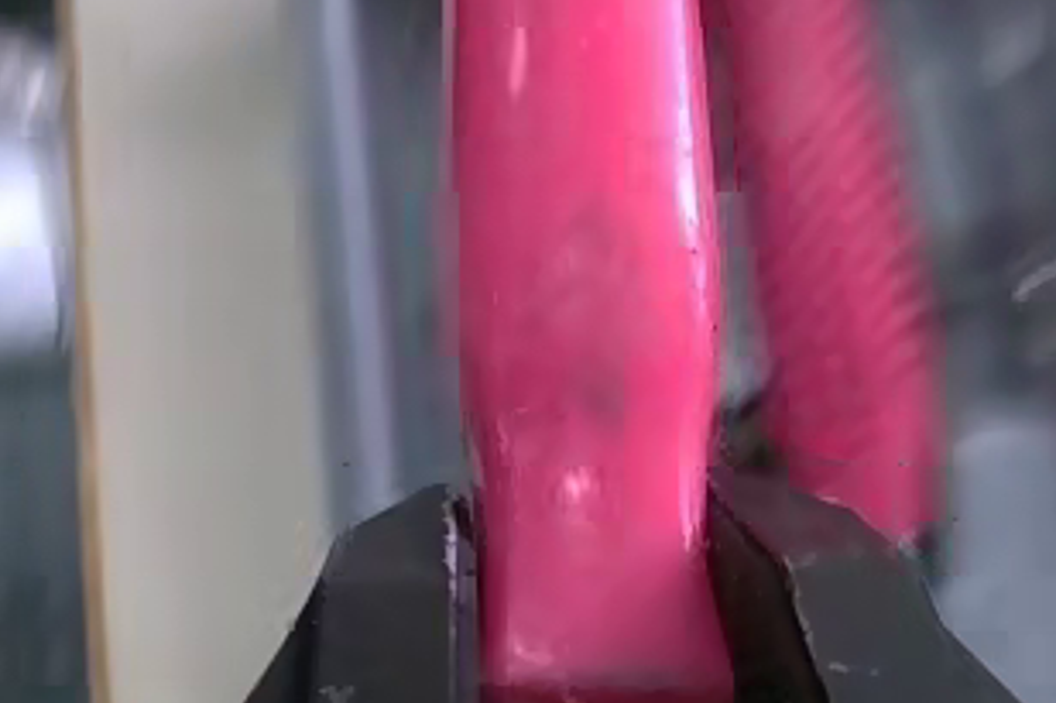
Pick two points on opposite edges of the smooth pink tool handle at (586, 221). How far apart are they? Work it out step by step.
Actual size ≈ 1.9 cm
Opposite edges: (451, 228), (715, 216)
Apparent size = √((715 − 451)² + (228 − 216)²) = 264 px
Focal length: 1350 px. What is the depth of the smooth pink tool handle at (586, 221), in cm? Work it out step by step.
Depth = focal length × actual size / apparent size = 1350 × 1.9 / 264 = 9.7 cm
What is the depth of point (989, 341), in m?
0.19
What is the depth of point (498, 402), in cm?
8.9
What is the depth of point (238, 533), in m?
0.20
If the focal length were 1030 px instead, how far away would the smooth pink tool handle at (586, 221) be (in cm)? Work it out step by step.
Depth = focal length × actual size / apparent size = 1030 × 1.9 / 264 = 7.4 cm
